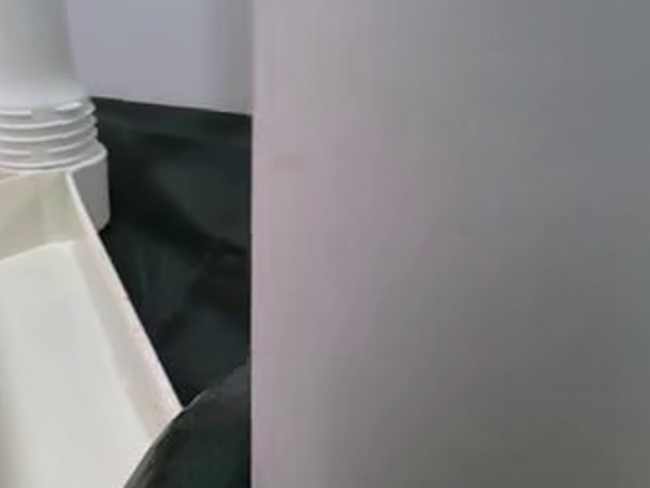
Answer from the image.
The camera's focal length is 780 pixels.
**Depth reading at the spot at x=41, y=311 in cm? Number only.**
28.0

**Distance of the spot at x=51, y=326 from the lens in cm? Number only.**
27.1

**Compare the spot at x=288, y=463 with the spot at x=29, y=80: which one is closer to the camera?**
spot at x=288, y=463

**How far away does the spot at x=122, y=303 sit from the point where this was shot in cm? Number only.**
24.3

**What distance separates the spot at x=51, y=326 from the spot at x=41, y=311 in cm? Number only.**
1.2

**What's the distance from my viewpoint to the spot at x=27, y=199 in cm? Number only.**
32.7

